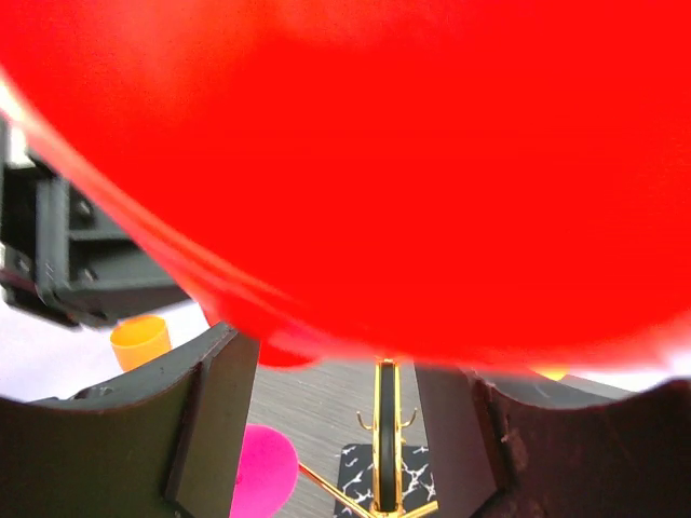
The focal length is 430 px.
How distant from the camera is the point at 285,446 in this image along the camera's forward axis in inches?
10.55

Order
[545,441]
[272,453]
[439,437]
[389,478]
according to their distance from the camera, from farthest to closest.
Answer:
[389,478] → [272,453] → [439,437] → [545,441]

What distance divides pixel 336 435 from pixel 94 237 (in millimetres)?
567

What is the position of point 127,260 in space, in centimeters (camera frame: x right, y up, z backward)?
(-8.5, 0.1, -16.8)

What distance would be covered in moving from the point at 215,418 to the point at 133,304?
98 mm

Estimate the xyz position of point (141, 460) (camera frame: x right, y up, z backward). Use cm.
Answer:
(-2.9, -2.9, -6.1)

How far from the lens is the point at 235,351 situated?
0.114 metres

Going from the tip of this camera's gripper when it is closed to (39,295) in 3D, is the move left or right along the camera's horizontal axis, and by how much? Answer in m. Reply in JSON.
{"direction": "left", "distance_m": 0.107}

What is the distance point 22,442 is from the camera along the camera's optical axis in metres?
0.043

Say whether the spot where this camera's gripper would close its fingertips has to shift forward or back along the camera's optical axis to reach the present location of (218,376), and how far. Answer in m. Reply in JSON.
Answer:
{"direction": "back", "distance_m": 0.052}

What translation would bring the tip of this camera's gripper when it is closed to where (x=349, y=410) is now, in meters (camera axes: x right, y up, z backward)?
(0.018, -0.222, -0.543)

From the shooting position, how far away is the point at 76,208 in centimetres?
16.7

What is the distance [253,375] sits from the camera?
0.135 meters

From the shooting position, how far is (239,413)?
117 mm

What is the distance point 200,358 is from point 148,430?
3.2cm

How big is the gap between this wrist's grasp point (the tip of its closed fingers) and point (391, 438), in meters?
0.184

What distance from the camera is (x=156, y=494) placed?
0.070m

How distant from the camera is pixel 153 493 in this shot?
0.226 ft

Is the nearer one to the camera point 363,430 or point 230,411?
point 230,411

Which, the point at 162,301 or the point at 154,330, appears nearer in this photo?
the point at 162,301

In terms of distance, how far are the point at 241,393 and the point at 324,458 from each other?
0.550 meters

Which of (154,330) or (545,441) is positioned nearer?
(545,441)

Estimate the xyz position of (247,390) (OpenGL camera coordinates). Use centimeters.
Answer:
(-2.8, -3.8, -12.8)

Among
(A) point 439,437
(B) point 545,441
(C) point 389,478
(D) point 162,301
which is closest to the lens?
(B) point 545,441

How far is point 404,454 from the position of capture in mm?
587

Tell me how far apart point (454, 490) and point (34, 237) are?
0.569ft
